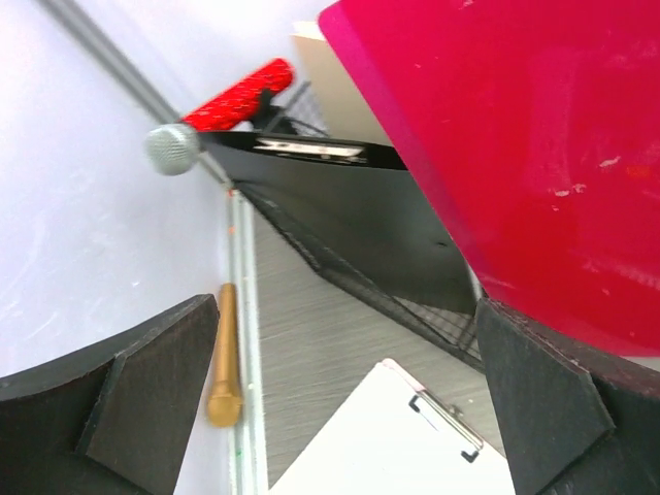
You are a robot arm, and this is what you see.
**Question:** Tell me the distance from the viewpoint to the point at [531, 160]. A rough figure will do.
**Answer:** approx. 21 centimeters

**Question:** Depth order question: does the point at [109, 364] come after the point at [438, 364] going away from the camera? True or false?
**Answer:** false

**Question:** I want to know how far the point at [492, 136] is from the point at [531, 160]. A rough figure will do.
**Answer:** approx. 2 centimeters

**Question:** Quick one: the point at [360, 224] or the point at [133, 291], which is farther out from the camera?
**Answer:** the point at [133, 291]

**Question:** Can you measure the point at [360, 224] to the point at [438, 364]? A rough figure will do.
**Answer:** approx. 23 centimeters

